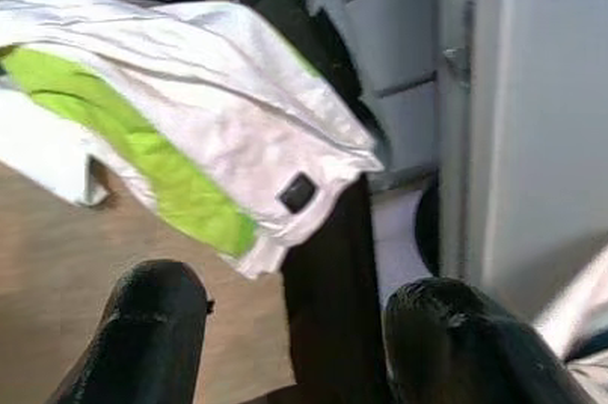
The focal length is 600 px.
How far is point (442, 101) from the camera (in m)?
0.428
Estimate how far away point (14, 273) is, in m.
0.417
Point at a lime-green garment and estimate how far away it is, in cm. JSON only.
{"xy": [195, 205], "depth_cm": 40.6}
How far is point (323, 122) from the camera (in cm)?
42.3
